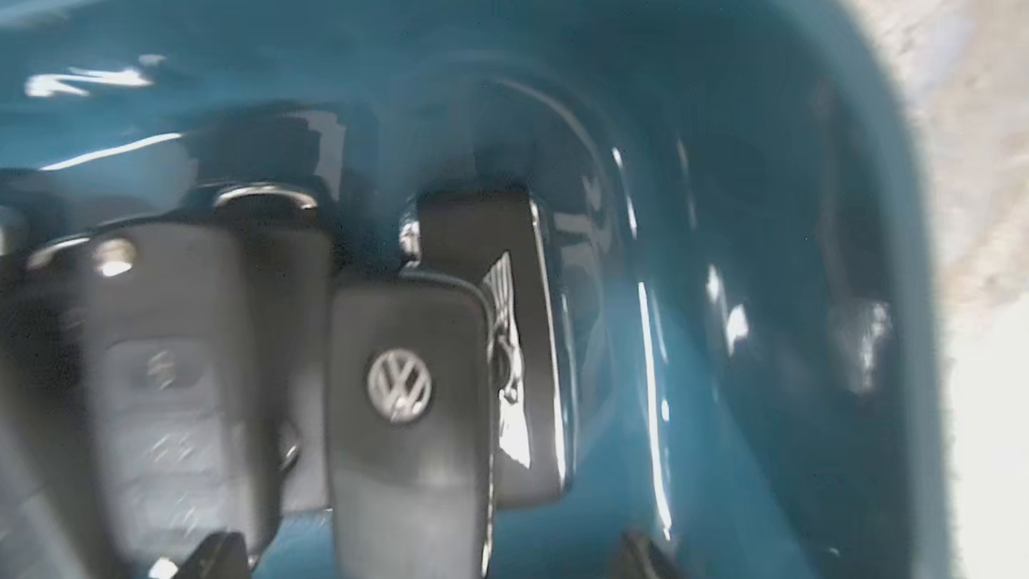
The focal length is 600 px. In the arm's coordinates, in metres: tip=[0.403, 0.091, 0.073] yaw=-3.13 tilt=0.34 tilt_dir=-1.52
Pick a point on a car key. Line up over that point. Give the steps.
Car key: at (408, 436)
Spot straight below the gripper: (430, 472)
Offset right in the image ≈ -0.005 m
Offset up in the image ≈ 0.006 m
Image right, in the arm's axes = (cos(yaw), sin(yaw)) = (cos(-3.13), sin(-3.13)) = (-1.000, -0.012)
Image up, in the arm's axes = (-sin(yaw), cos(yaw)) = (0.012, -1.000)
Move = offset right * image right + offset up * image up = -0.005 * (-1.000, -0.012) + 0.006 * (0.012, -1.000) = (0.005, -0.006) m
Target = tip + move = (0.403, 0.091) + (0.005, -0.006) = (0.408, 0.085) m
Distance to move = sqrt(0.005^2 + (-0.006)^2) = 0.008 m
Lined up already (within 0.02 m)? 0.008 < 0.02, so yes
